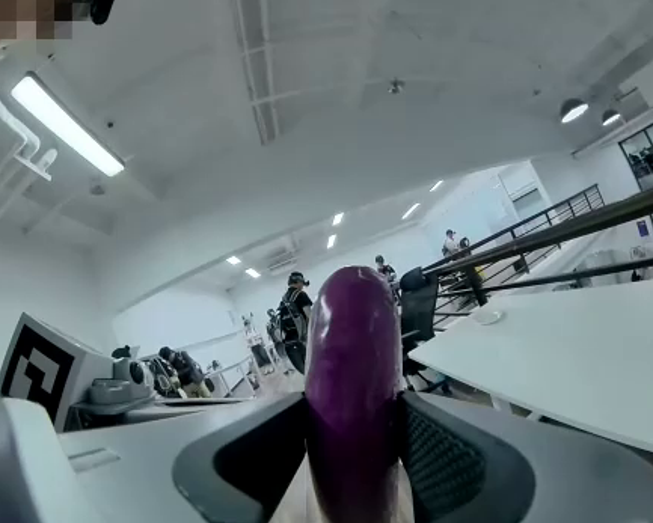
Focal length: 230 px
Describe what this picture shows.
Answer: A gripper holds a purple eggplant in a bright white indoor space with tables, dark railings, ceiling lights and several people in the background.
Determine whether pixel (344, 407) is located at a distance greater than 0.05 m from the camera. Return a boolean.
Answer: True
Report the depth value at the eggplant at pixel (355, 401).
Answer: 0.09 m from the camera.
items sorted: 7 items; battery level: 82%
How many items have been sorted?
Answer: 7 items have been sorted.
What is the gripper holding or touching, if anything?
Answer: The gripper is holding a shiny purple eggplant between its two jaws.
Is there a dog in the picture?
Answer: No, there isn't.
